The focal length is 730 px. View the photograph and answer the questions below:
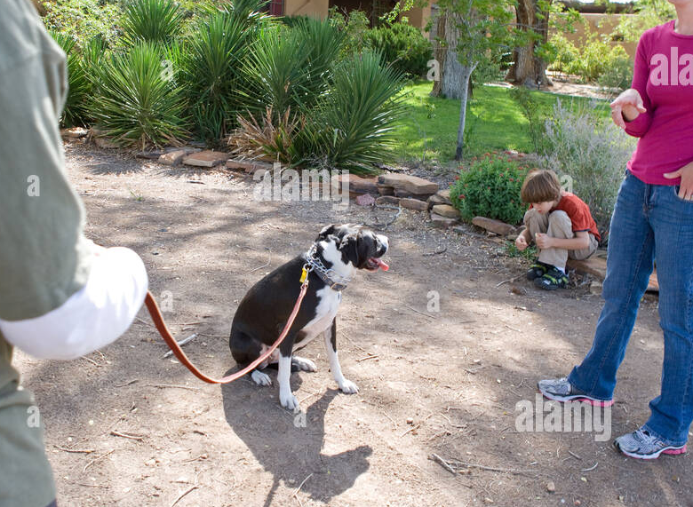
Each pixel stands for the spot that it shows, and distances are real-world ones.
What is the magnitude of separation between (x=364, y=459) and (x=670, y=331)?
151 centimetres

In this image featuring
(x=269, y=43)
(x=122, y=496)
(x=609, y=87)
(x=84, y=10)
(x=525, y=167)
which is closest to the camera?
(x=122, y=496)

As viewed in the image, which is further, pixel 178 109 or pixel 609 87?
pixel 609 87

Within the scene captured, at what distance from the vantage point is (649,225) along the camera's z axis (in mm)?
3525

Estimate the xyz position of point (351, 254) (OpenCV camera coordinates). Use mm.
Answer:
(21, 3, 3738)

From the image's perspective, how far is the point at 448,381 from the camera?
4292mm

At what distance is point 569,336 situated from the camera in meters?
5.11

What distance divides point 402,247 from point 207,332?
8.67 feet

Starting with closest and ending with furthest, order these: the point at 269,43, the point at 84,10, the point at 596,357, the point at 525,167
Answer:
the point at 596,357
the point at 525,167
the point at 269,43
the point at 84,10

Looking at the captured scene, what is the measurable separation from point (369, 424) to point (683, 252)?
168 cm

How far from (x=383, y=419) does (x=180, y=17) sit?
979cm

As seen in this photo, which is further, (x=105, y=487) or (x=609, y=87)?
(x=609, y=87)

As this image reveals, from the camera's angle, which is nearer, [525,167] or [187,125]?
[525,167]

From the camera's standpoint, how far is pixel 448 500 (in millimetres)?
3201

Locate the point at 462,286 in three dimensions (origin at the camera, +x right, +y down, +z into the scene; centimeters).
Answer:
(93, 26, 597)

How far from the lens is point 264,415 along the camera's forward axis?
3754mm

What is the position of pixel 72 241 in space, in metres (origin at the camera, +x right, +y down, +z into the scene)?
(-0.37, -0.02, 0.95)

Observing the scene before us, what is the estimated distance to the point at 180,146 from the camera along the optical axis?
9.91m

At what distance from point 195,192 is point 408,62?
15.0m

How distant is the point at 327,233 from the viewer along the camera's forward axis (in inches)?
150

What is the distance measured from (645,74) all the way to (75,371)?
3.32 m

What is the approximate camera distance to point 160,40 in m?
11.0

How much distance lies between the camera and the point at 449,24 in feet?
37.4
